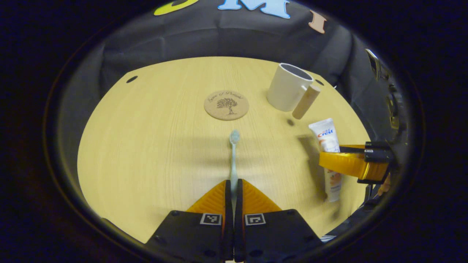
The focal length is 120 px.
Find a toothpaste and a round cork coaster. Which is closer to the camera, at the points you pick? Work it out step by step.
Toothpaste: pixel (322, 128), depth: about 15.5 cm
Round cork coaster: pixel (226, 103), depth: about 24.1 cm
Compare the depths: 15.5 < 24.1
Closer to the camera: toothpaste
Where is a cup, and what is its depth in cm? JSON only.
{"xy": [291, 81], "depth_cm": 19.1}
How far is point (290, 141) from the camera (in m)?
0.206
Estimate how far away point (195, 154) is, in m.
0.173
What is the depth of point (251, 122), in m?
0.219
